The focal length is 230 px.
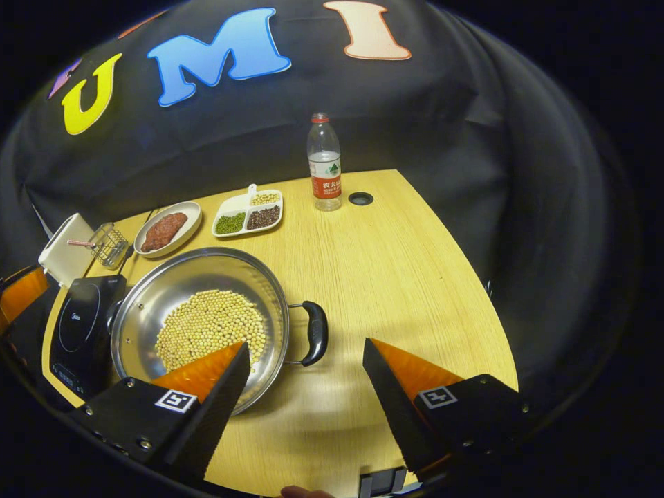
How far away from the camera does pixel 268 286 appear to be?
0.843 ft

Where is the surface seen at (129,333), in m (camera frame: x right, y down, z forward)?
(-0.296, 0.144, 0.202)

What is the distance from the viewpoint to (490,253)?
0.60 meters

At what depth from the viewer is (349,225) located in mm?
413

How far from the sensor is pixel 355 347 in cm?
24.1

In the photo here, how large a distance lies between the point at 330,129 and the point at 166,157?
1.495 ft

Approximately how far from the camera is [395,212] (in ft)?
1.42

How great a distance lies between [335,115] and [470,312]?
525 millimetres

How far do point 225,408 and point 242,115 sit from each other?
584mm

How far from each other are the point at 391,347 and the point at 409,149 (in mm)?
570

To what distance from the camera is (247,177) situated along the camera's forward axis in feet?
1.78

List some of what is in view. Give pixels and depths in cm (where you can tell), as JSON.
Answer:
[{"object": "table", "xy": [384, 277], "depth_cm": 31.8}, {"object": "cooktop", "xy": [80, 325]}, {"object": "pot", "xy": [205, 315], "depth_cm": 27.3}]

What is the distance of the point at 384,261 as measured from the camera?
1.117 feet

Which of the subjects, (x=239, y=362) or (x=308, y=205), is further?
(x=308, y=205)

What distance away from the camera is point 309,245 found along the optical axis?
15.00 inches

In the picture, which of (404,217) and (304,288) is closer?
(304,288)

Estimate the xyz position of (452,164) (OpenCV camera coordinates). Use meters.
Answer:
(0.344, -0.263, 0.513)
